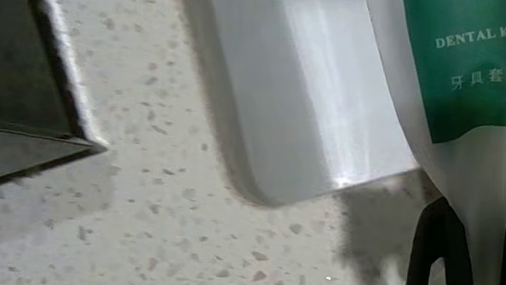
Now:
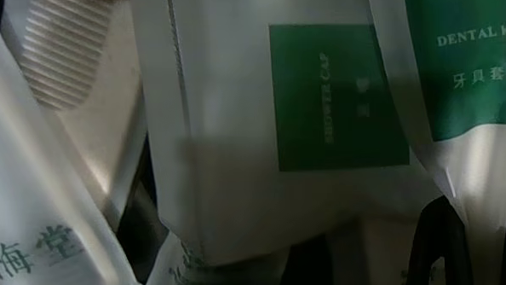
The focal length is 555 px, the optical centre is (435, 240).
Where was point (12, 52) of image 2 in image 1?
out of view
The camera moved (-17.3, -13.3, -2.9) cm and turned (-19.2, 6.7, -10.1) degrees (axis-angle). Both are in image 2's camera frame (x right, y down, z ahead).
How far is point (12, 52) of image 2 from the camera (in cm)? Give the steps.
Match in image 1: out of view, so can't triangulate
Estimated depth ≈ 13.0 cm
